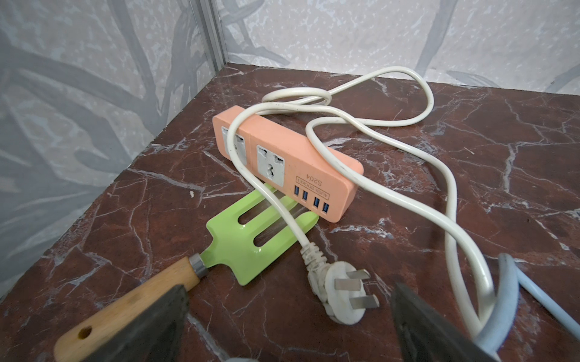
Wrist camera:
Q: Is the plug at 335,281 left or right of the gripper, and by how much?
(1) right by 3.0 cm
(2) left by 3.0 cm
A: 1
Q: How far in the gripper's pointing direction does the power strip at 276,152 lie beyond the fingertips?
(1) 108.2 cm
(2) 23.6 cm
(3) 50.5 cm
(4) 11.0 cm
A: 4
Q: Is the power strip at 276,152 sitting left or right of the fingertips?
(1) right
(2) left
A: 2
Q: What forward advance puts the fingertips level with the plug at 335,281?
(1) 1.6 cm
(2) 4.9 cm
(3) 2.8 cm
A: 3
